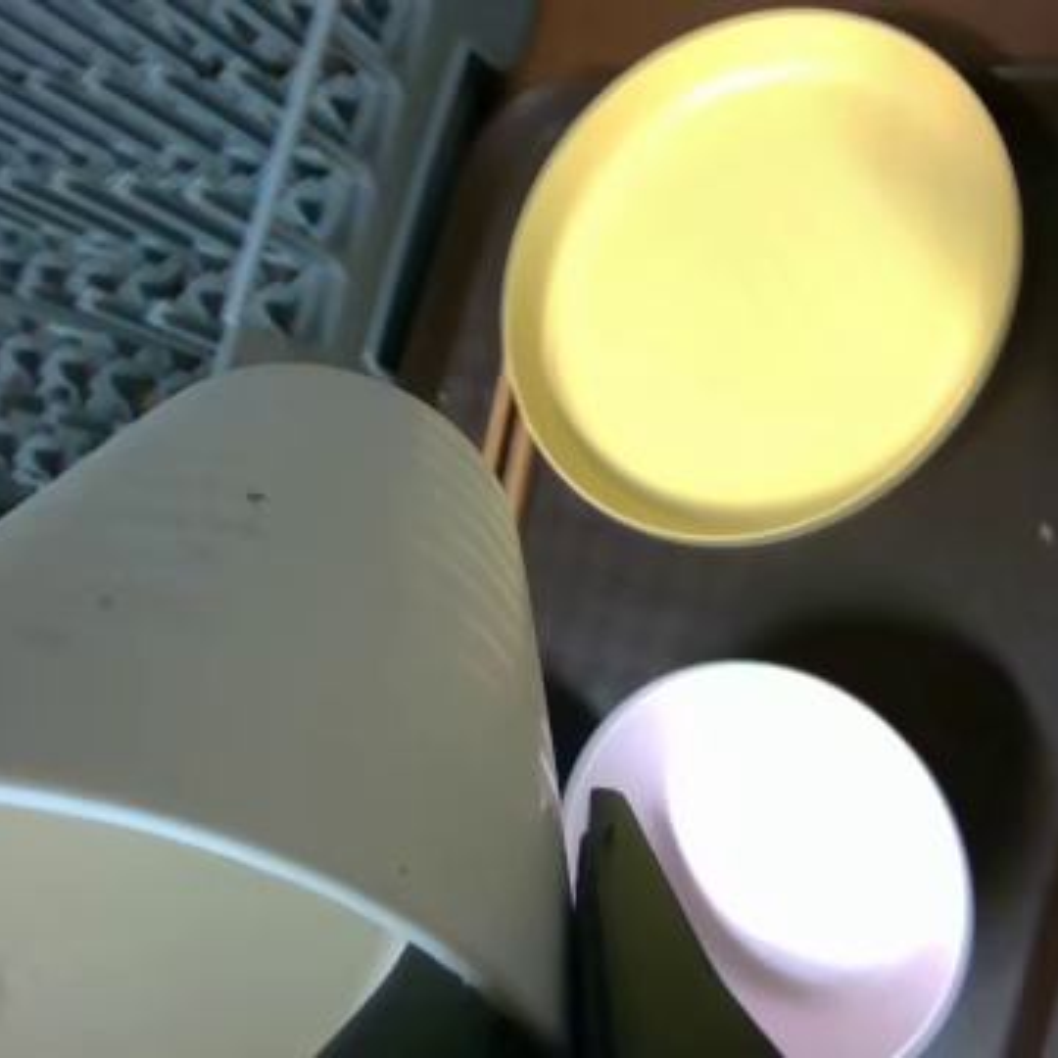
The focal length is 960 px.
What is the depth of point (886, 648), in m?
0.31
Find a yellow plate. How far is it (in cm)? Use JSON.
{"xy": [765, 263], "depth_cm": 34.9}
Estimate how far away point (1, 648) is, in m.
0.06
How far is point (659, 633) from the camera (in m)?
0.35
